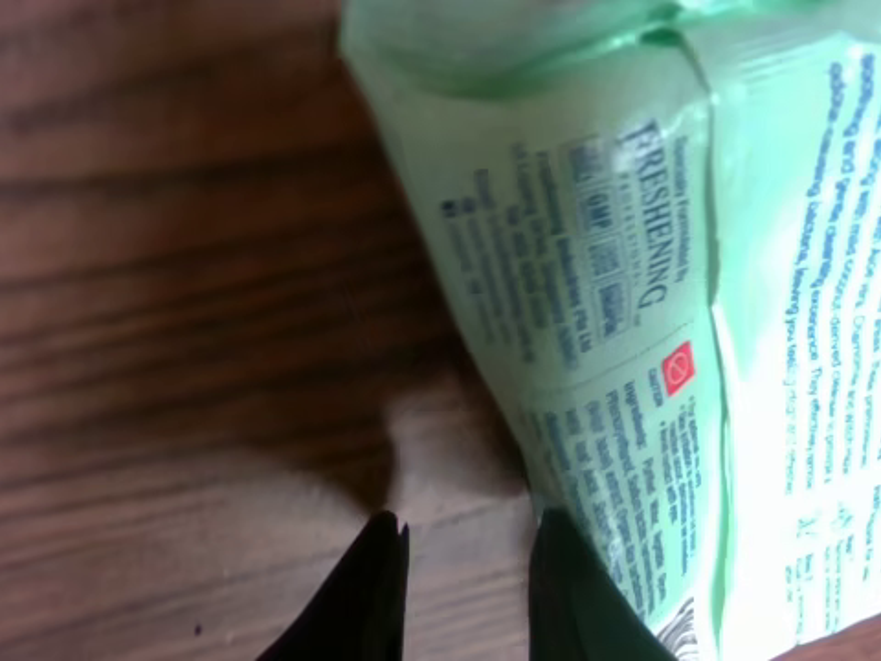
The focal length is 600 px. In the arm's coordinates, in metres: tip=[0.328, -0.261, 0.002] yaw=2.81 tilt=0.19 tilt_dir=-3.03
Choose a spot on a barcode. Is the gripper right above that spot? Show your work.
Barcode: pixel (681, 630)
Going straight down, the gripper lands at: (447, 510)
Offset right in the picture ≈ 0.047 m
Offset up in the picture ≈ -0.032 m
Picture right, in the arm's axes = (cos(yaw), sin(yaw)) = (cos(2.81), sin(2.81)) = (-0.946, 0.326)
Picture up, in the arm's axes = (-sin(yaw), cos(yaw)) = (-0.326, -0.946)
Move = offset right × picture right + offset up × picture up = 0.047 × (-0.946, 0.326) + (-0.032) × (-0.326, -0.946) = (-0.034, 0.046) m
Target = tip + move = (0.328, -0.261) + (-0.034, 0.046) = (0.294, -0.215) m
Length of the move = √((-0.034)² + 0.046²) = 0.057 m
Lined up (within 0.02 m)? 0.057 ≥ 0.02, so no
